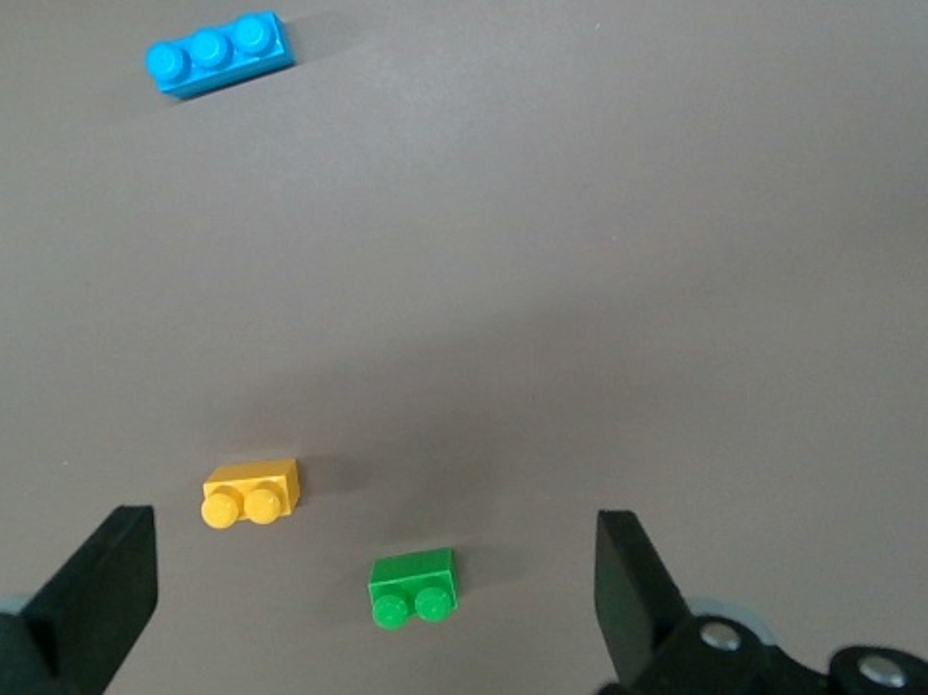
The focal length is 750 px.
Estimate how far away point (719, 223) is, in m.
0.560
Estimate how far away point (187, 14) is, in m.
0.558
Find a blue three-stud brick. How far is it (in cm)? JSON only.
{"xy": [219, 54], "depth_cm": 51.8}
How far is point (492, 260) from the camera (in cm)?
56.7
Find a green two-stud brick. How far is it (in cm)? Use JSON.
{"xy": [415, 588], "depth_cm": 54.6}
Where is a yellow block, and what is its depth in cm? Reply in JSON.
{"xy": [250, 496], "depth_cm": 53.0}
